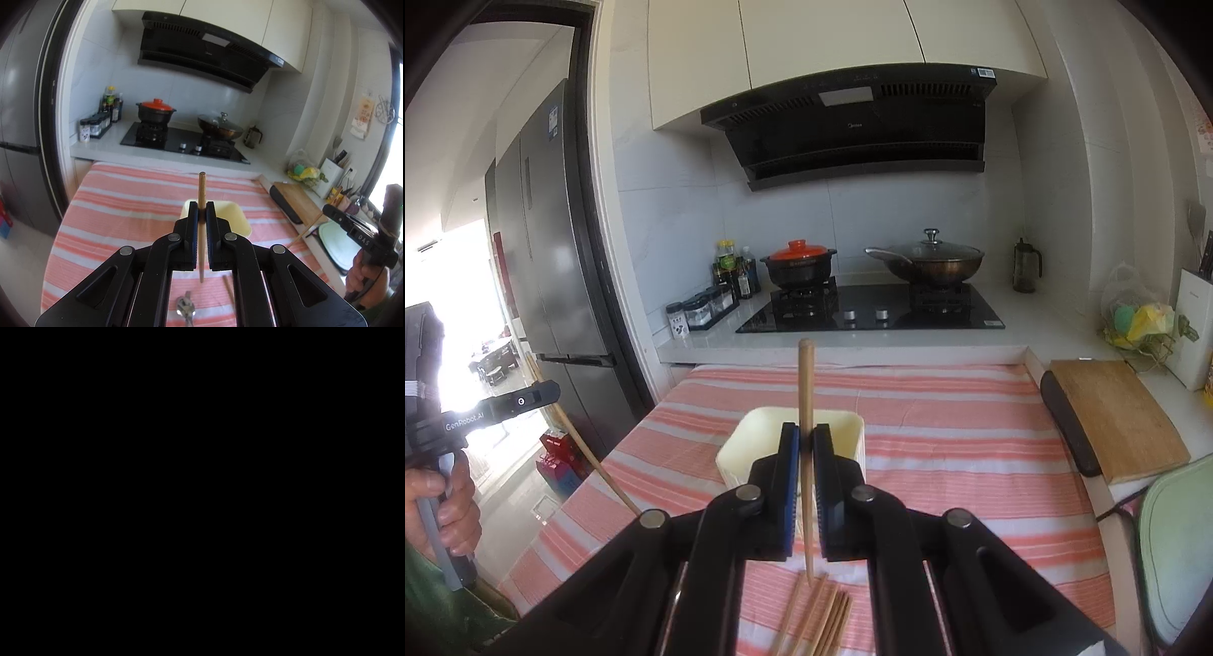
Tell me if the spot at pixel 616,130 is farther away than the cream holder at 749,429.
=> Yep
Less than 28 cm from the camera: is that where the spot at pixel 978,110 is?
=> Nope
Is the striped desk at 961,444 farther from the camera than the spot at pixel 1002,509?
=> Yep
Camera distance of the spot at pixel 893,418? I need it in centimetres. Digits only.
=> 54.8
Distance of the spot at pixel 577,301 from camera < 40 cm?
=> Nope
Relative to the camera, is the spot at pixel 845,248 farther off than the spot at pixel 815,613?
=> Yep
